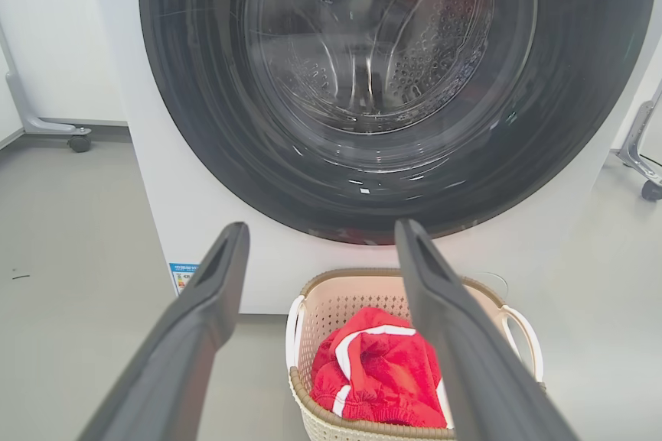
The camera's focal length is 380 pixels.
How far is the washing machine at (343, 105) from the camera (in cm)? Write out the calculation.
Actual size: about 55.6 cm
Edges: (125, 105), (627, 105)
Size in pixels = 627 - 125 = 502 px
Distance from the camera = focal length * actual size / size in pixels = 380 * 55.6 / 502 = 42.1 cm
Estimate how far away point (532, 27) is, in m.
0.375
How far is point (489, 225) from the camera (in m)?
0.493
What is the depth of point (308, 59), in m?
0.425
